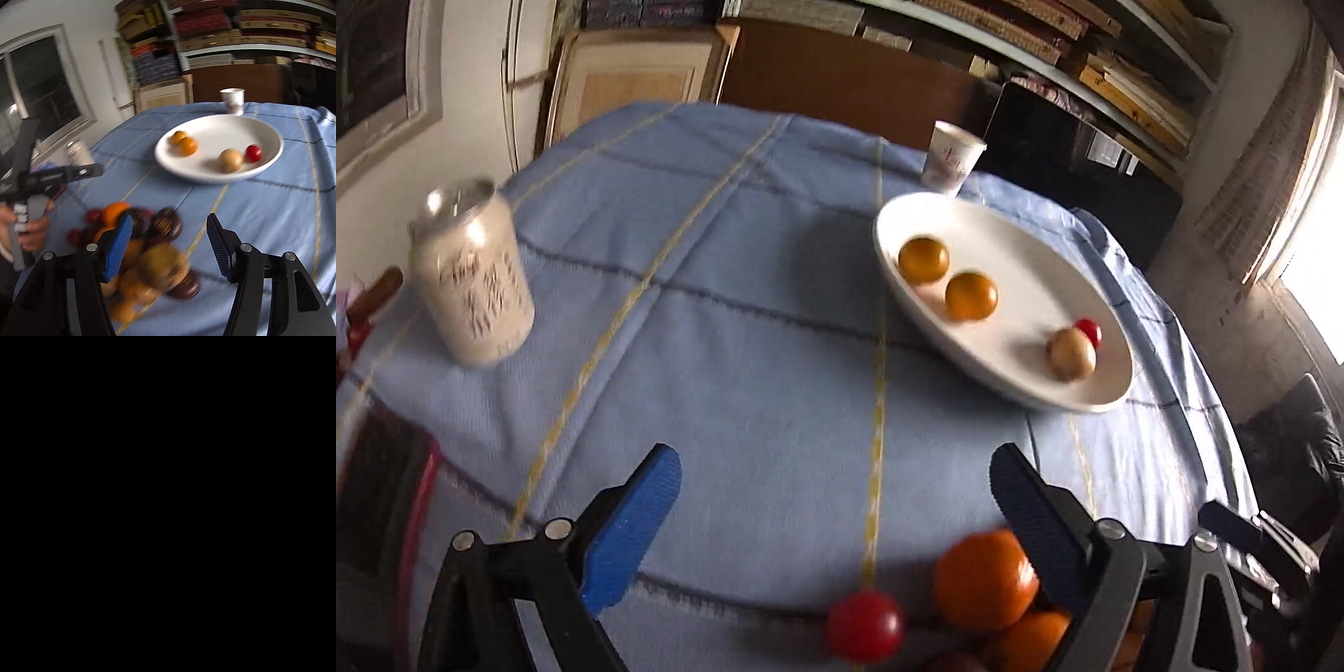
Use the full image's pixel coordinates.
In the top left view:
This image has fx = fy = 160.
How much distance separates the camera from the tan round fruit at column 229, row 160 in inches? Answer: 9.3 inches or so.
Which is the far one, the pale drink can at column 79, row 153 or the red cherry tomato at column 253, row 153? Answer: That's the pale drink can.
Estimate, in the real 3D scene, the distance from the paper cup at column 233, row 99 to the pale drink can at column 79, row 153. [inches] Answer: I get 19.1 inches.
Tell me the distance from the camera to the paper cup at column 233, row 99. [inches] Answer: That's 17.2 inches.
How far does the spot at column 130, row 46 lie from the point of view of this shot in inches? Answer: The depth is 55.4 inches.
